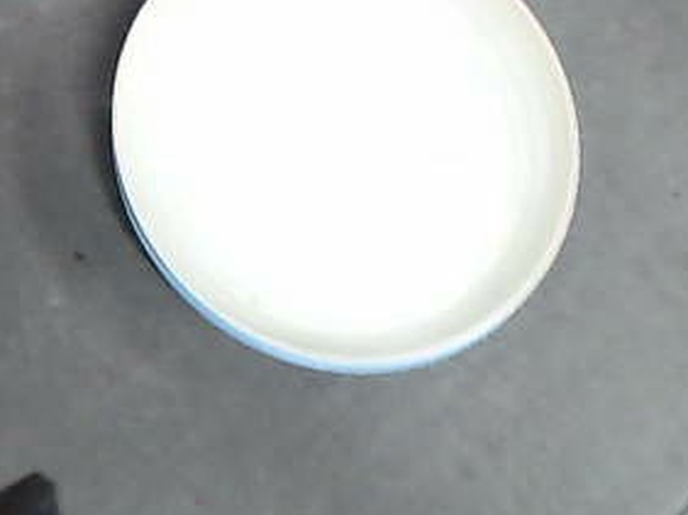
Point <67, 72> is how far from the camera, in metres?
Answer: 0.476
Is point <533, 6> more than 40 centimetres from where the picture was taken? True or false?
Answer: true
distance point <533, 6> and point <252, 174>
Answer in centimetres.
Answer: 17.8
